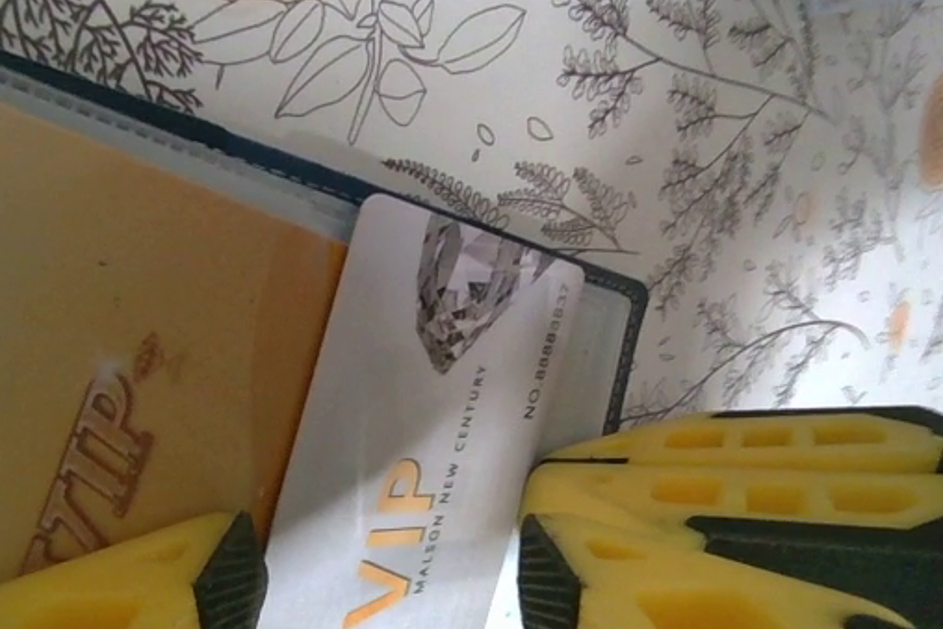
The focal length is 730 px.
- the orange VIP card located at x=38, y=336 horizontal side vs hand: left
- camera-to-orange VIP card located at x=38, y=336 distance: 7.6cm
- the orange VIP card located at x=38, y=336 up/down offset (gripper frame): 3.3cm up
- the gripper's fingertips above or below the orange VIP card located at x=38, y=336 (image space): below
